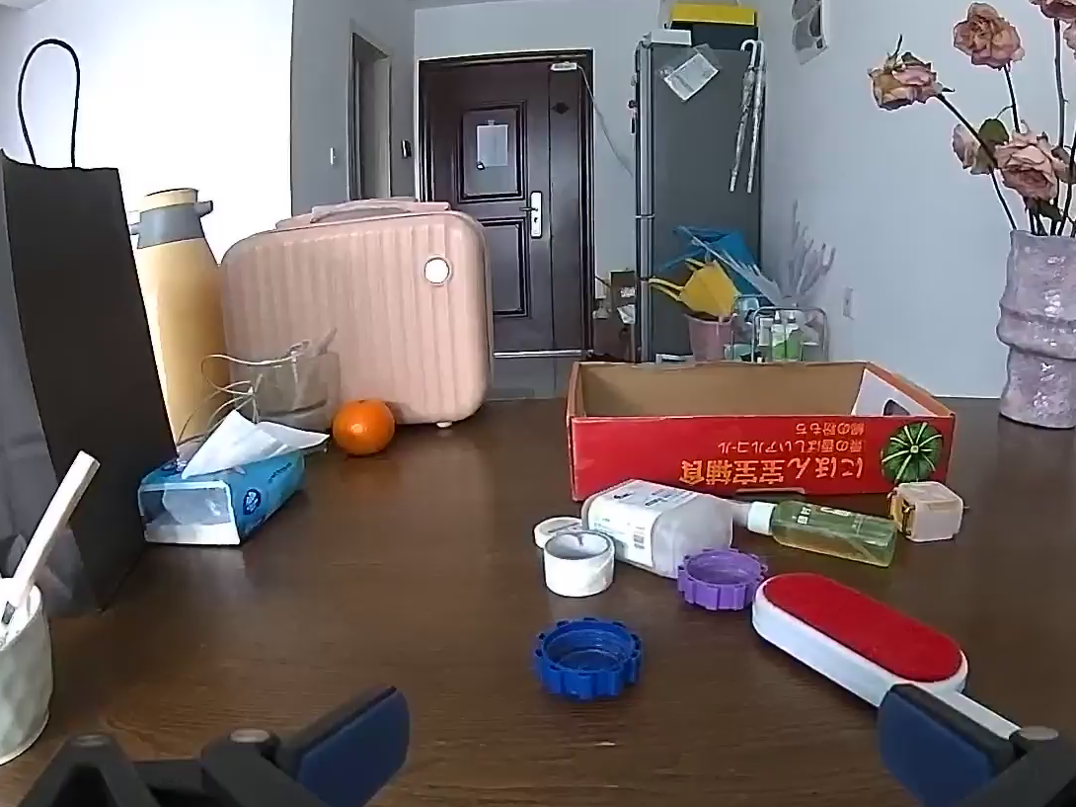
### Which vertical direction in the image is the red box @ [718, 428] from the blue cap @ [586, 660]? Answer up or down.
Up

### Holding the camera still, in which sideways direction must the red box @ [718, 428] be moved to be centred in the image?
Left

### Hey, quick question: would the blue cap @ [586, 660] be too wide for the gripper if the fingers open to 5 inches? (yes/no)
No

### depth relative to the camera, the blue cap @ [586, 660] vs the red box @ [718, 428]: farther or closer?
Closer

